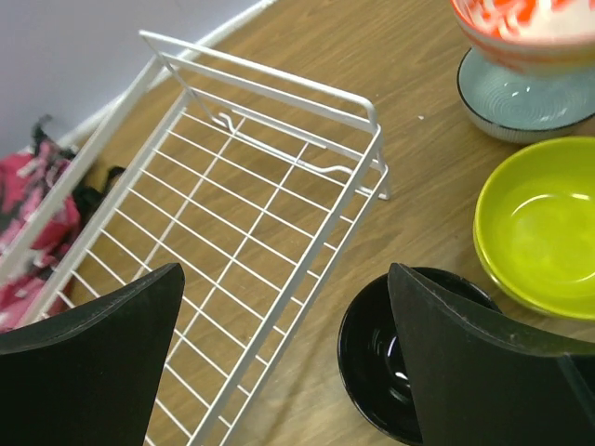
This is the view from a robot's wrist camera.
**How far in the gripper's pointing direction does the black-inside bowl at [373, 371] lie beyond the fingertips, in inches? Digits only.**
0.3

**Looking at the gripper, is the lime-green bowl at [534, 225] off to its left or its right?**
right

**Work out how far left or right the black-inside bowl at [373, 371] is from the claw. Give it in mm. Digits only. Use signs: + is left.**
-60

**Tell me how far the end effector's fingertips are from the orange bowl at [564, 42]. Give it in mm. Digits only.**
193

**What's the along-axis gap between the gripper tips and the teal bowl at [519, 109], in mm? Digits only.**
207

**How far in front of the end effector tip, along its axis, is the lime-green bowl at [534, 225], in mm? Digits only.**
87

